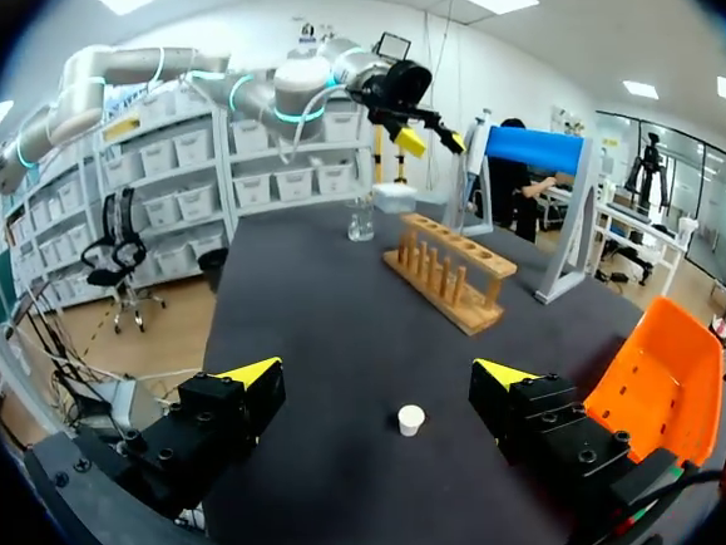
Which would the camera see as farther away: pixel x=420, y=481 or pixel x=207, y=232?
pixel x=207, y=232
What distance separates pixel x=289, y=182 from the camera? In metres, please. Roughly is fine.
approx. 1.8m
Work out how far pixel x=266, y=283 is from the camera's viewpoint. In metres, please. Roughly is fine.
approx. 0.4m
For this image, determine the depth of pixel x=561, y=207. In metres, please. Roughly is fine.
approx. 2.8m
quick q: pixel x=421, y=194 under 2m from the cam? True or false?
true
